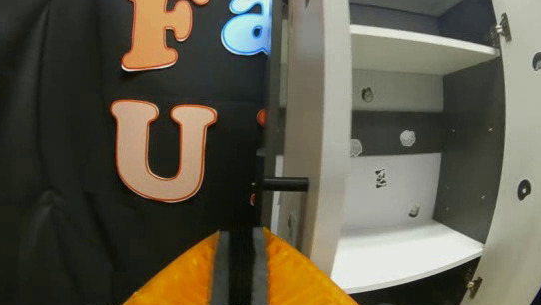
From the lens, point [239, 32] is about 628 mm away.
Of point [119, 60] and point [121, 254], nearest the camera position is point [119, 60].
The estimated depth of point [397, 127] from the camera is 544 mm.
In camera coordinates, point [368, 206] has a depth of 572 mm.
